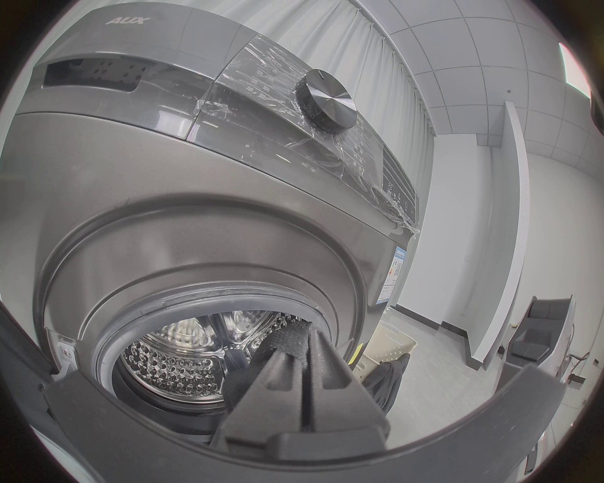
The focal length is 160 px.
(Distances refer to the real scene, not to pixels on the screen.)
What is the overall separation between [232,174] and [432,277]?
8.274 ft

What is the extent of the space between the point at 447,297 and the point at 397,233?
7.607 ft

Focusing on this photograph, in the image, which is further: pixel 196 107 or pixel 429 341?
pixel 429 341

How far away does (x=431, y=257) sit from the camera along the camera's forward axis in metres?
1.842

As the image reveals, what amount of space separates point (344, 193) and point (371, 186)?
0.039m

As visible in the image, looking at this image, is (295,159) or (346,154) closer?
(295,159)

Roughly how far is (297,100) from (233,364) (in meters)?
0.584

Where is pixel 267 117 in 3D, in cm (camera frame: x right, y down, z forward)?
(-2.3, -8.3, 9.2)

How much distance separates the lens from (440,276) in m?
1.722

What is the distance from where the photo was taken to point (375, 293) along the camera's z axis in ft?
0.848

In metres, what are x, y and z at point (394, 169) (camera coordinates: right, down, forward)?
(0.136, -0.105, 0.209)

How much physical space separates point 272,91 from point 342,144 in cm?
7.5

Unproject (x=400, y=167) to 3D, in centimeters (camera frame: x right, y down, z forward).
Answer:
(16.1, -12.0, 22.8)

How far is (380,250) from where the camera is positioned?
0.741ft

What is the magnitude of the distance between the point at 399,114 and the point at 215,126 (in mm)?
1835

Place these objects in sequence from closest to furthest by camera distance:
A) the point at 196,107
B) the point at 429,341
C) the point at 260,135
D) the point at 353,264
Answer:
the point at 196,107, the point at 260,135, the point at 353,264, the point at 429,341

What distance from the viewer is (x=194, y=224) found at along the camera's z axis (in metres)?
0.100

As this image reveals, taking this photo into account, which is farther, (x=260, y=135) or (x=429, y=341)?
(x=429, y=341)

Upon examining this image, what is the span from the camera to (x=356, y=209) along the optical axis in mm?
171

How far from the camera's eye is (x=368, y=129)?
6.55 inches

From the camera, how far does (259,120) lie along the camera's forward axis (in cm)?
9.2

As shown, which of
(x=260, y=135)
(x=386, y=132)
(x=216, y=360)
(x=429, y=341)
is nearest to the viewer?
(x=260, y=135)

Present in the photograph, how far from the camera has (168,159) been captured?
0.237 ft
